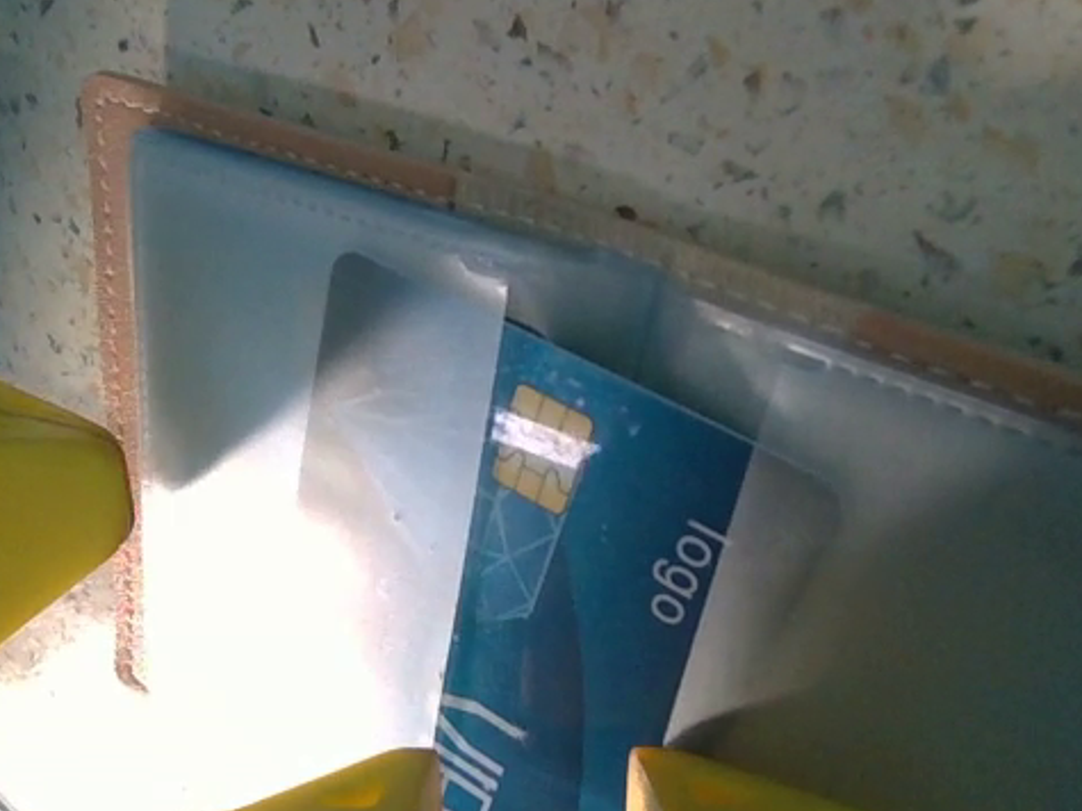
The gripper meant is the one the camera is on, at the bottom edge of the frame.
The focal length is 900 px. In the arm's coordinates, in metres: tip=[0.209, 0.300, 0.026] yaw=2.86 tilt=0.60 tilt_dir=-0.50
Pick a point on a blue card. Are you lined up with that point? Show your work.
Blue card: pixel (561, 639)
Where the gripper would land if it went straight down: (564, 761)
Offset right in the picture ≈ 0.000 m
Offset up in the picture ≈ 0.016 m
Picture right, in the arm's axes = (cos(yaw), sin(yaw)) = (cos(2.86), sin(2.86)) = (-0.961, 0.278)
Picture up, in the arm's axes = (-sin(yaw), cos(yaw)) = (-0.278, -0.961)
Move = offset right × picture right + offset up × picture up = 0.000 × (-0.961, 0.278) + 0.016 × (-0.278, -0.961) = (-0.004, -0.015) m
New position = tip + move = (0.209, 0.300) + (-0.004, -0.015) = (0.205, 0.285) m
Length of the move = √((-0.004)² + (-0.015)²) = 0.016 m
Lined up (within 0.02 m)? 0.016 < 0.02, so yes
